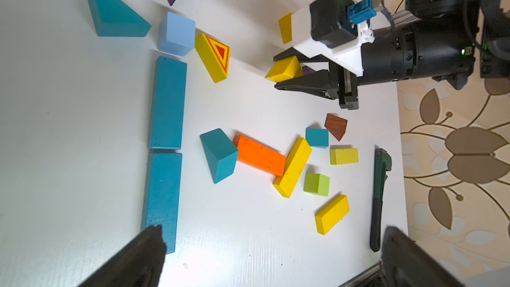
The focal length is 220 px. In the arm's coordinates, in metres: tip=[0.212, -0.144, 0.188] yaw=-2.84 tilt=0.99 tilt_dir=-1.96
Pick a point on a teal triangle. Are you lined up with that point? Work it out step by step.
Teal triangle: pixel (117, 20)
Spot straight below the gripper: (152, 200)
Offset right in the image ~ -0.051 m
Offset up in the image ~ 0.146 m
Image right, in the arm's axes = (cos(yaw), sin(yaw)) = (cos(-2.84), sin(-2.84)) = (-0.955, -0.297)
Image up, in the arm's axes = (-sin(yaw), cos(yaw)) = (0.297, -0.955)
Move = offset right * image right + offset up * image up = -0.051 * (-0.955, -0.297) + 0.146 * (0.297, -0.955) = (0.092, -0.124) m
New position = tip + move = (0.212, -0.144) + (0.092, -0.124) = (0.304, -0.268) m
Distance to move = sqrt(0.092**2 + (-0.124)**2) = 0.154 m
Lined up (within 0.02 m)? 0.154 >= 0.02, so no
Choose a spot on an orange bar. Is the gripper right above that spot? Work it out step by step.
Orange bar: pixel (256, 156)
Spot straight below the gripper: (152, 200)
Offset right in the image ~ 0.123 m
Offset up in the image ~ 0.042 m
Image right, in the arm's axes = (cos(yaw), sin(yaw)) = (cos(-2.84), sin(-2.84)) = (-0.955, -0.297)
Image up, in the arm's axes = (-sin(yaw), cos(yaw)) = (0.297, -0.955)
Move = offset right * image right + offset up * image up = 0.123 * (-0.955, -0.297) + 0.042 * (0.297, -0.955) = (-0.105, -0.077) m
New position = tip + move = (0.212, -0.144) + (-0.105, -0.077) = (0.107, -0.221) m
Distance to move = sqrt((-0.105)**2 + (-0.077)**2) = 0.130 m
Lined up (within 0.02 m)? 0.130 >= 0.02, so no
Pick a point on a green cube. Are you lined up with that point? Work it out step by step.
Green cube: pixel (316, 182)
Spot straight below the gripper: (152, 200)
Offset right in the image ~ 0.241 m
Offset up in the image ~ 0.006 m
Image right, in the arm's axes = (cos(yaw), sin(yaw)) = (cos(-2.84), sin(-2.84)) = (-0.955, -0.297)
Image up, in the arm's axes = (-sin(yaw), cos(yaw)) = (0.297, -0.955)
Move = offset right * image right + offset up * image up = 0.241 * (-0.955, -0.297) + 0.006 * (0.297, -0.955) = (-0.228, -0.077) m
New position = tip + move = (0.212, -0.144) + (-0.228, -0.077) = (-0.016, -0.221) m
Distance to move = sqrt((-0.228)**2 + (-0.077)**2) = 0.241 m
Lined up (within 0.02 m)? 0.241 >= 0.02, so no
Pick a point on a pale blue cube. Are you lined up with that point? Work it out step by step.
Pale blue cube: pixel (177, 28)
Spot straight below the gripper: (152, 200)
Offset right in the image ~ -0.001 m
Offset up in the image ~ 0.158 m
Image right, in the arm's axes = (cos(yaw), sin(yaw)) = (cos(-2.84), sin(-2.84)) = (-0.955, -0.297)
Image up, in the arm's axes = (-sin(yaw), cos(yaw)) = (0.297, -0.955)
Move = offset right * image right + offset up * image up = -0.001 * (-0.955, -0.297) + 0.158 * (0.297, -0.955) = (0.048, -0.151) m
New position = tip + move = (0.212, -0.144) + (0.048, -0.151) = (0.260, -0.295) m
Distance to move = sqrt(0.048**2 + (-0.151)**2) = 0.158 m
Lined up (within 0.02 m)? 0.158 >= 0.02, so no
